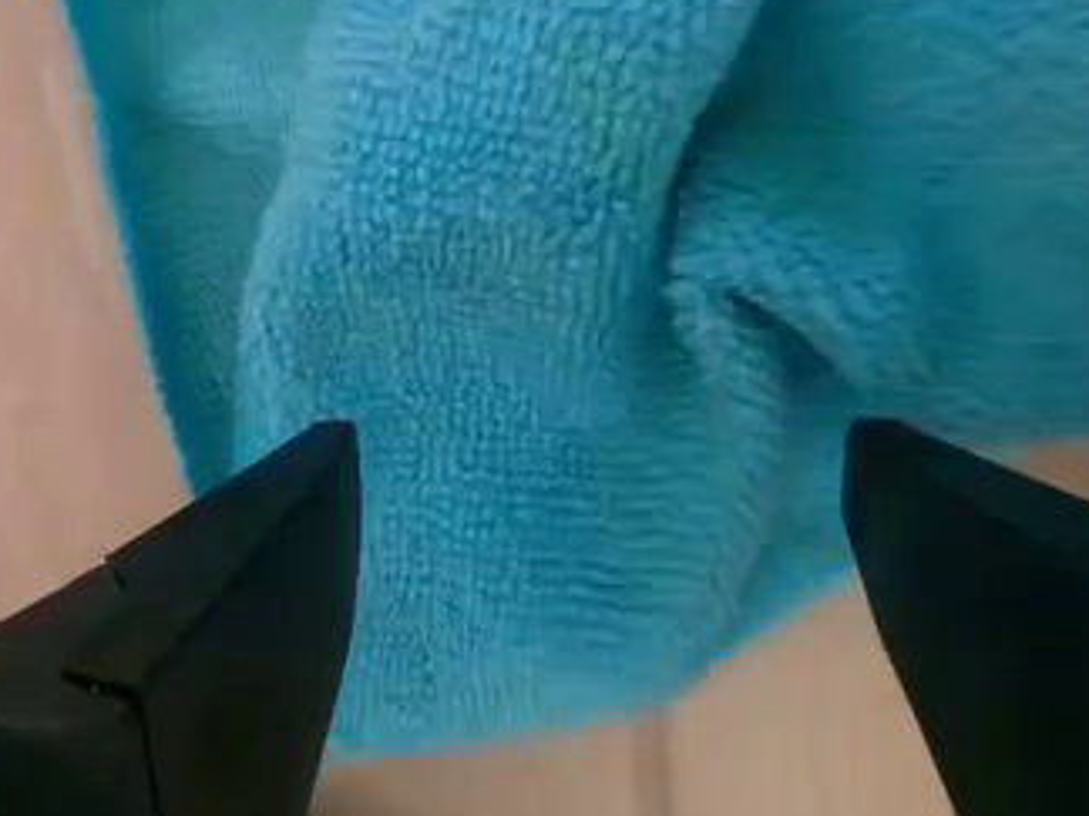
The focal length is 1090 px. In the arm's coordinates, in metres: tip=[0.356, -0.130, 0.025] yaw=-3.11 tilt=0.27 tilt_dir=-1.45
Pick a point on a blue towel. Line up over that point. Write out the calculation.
Blue towel: at (778, 65)
Spot straight below the gripper: (595, 473)
Gap right in the image ≈ 0.016 m
Gap up in the image ≈ 0.041 m
Image right, in the arm's axes = (cos(yaw), sin(yaw)) = (cos(-3.11), sin(-3.11)) = (-1.000, -0.032)
Image up, in the arm's axes = (-sin(yaw), cos(yaw)) = (0.032, -1.000)
Move = gap right × image right + gap up × image up = 0.016 × (-1.000, -0.032) + 0.041 × (0.032, -1.000) = (-0.015, -0.042) m
Target = tip + move = (0.356, -0.130) + (-0.015, -0.042) = (0.341, -0.172) m
Length of the move = √((-0.015)² + (-0.042)²) = 0.045 m
Already lined up (within 0.02 m)? 0.045 ≥ 0.02, so no
